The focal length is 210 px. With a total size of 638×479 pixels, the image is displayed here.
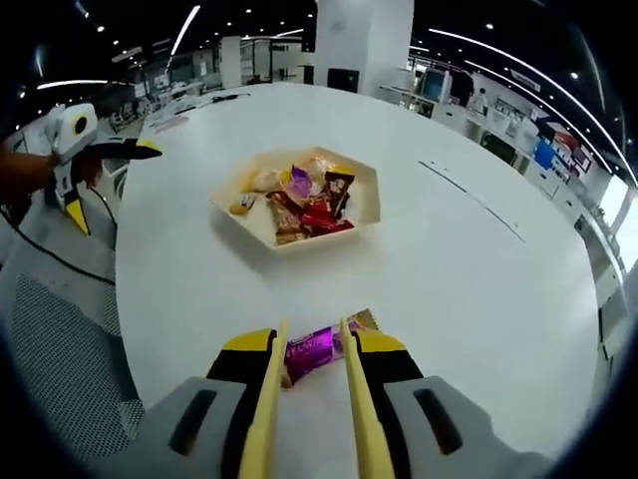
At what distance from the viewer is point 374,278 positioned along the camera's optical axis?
0.671ft

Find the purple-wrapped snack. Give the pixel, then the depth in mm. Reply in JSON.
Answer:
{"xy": [317, 349], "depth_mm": 141}

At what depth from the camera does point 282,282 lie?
197 mm

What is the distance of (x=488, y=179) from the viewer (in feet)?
1.356

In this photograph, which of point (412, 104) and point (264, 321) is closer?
point (264, 321)

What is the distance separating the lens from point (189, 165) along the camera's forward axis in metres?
0.355

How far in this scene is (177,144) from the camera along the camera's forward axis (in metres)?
0.448

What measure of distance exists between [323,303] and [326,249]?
0.063m

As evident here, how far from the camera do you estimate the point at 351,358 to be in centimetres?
7.6

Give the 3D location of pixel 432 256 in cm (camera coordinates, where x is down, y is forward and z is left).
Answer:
(2.0, 22.7, -14.0)

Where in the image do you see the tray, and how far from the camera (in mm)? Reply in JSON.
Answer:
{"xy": [299, 205], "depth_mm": 236}

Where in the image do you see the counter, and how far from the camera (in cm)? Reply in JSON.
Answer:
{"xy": [478, 289], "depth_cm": 19.5}

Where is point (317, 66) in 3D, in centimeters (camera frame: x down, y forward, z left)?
(-273.2, 247.8, -1.8)

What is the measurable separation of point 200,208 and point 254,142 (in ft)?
0.774

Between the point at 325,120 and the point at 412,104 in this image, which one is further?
the point at 412,104

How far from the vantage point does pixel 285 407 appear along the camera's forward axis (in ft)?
0.397

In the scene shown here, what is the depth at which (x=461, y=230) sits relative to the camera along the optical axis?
0.864 feet

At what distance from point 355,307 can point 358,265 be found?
0.157 feet

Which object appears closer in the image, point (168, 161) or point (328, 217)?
point (328, 217)

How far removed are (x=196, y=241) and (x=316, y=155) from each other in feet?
0.750
